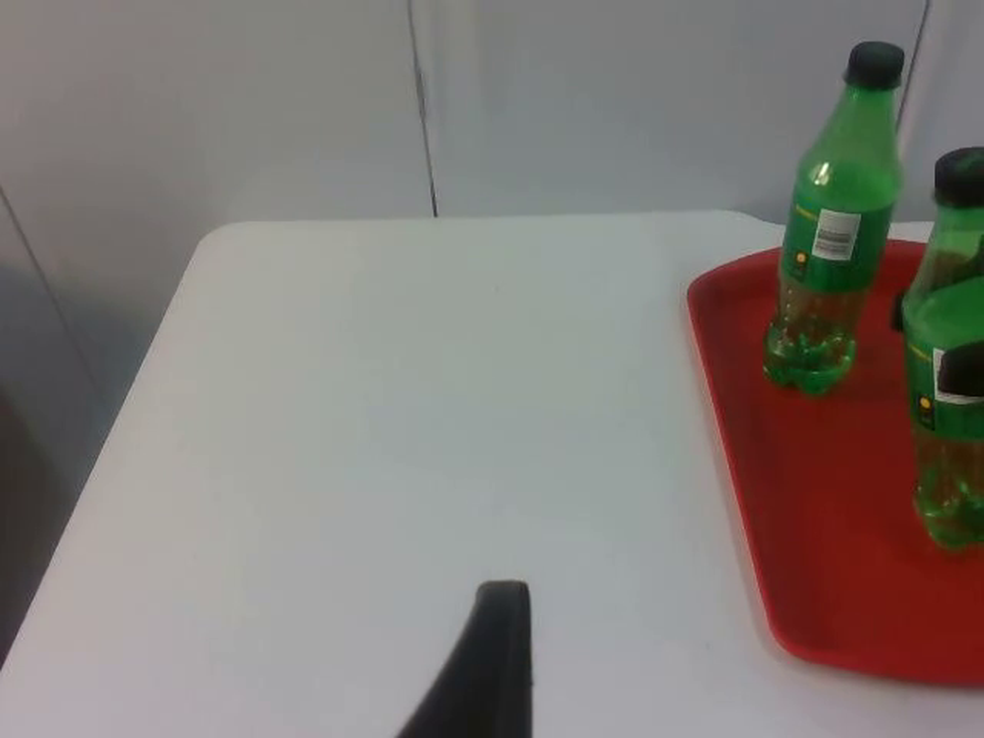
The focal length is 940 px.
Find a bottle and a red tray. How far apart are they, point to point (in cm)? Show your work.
Bottle: at (849, 176), depth ≈ 55.5 cm
Red tray: at (863, 595), depth ≈ 54.1 cm
Offset across the image ≈ 24.2 cm
Depth offset = 55.5 - 54.1 = 1.4 cm
Straight-line distance = √(offset across the image² + depth offset²) = √(24.2² + 1.4²) = 24.2 cm
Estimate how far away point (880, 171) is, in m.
0.55
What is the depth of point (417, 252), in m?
0.82
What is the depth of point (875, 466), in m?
0.61
